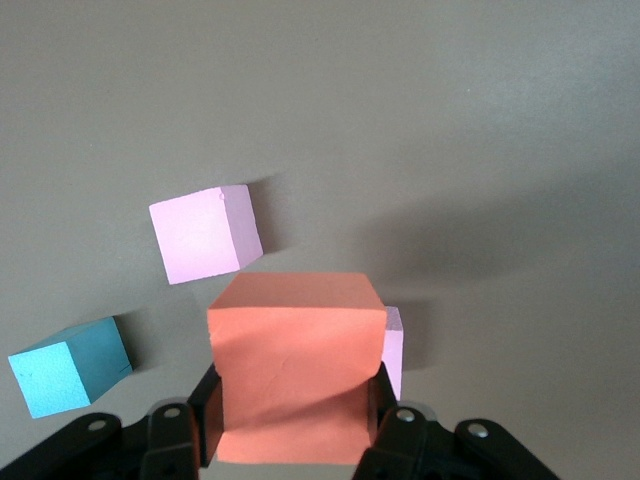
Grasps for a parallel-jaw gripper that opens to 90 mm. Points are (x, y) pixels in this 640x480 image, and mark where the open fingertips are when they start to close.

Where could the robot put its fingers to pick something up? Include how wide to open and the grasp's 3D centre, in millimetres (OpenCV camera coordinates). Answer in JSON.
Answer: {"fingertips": [[176, 190], [221, 280]], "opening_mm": 83, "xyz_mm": [-103, -7, 321]}

